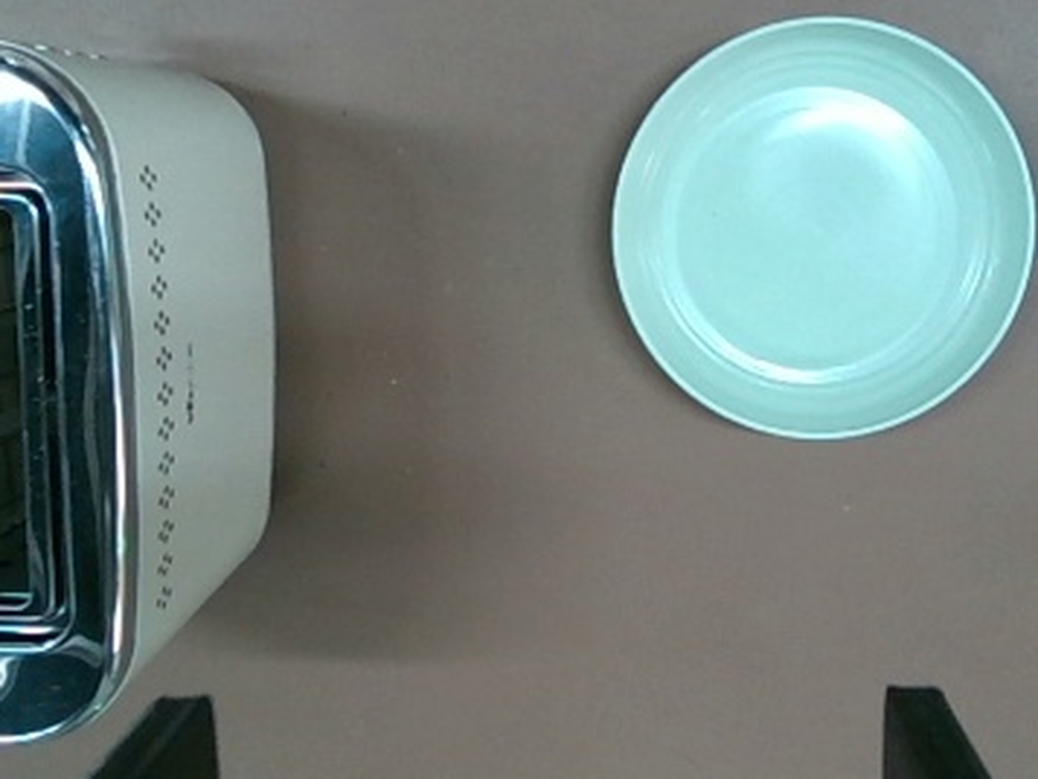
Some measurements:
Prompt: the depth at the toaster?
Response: ~14.6 inches

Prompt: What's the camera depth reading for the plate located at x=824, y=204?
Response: ~21.5 inches

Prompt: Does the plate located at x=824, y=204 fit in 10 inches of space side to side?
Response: yes

